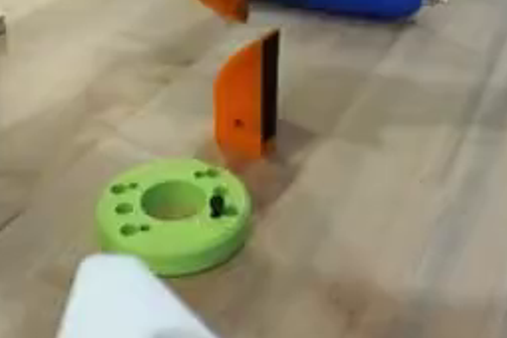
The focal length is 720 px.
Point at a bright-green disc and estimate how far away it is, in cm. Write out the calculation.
Location: (177, 209)
Edges: (96, 217), (251, 217)
Apparent size = 251 - 96 = 155 px
Real size ≈ 8.7 cm
Distance from the camera = focal length · real size / apparent size = 720 · 8.7 / 155 = 40.4 cm
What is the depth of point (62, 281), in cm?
39.3
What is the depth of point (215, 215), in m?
0.411
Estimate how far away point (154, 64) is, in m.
0.594
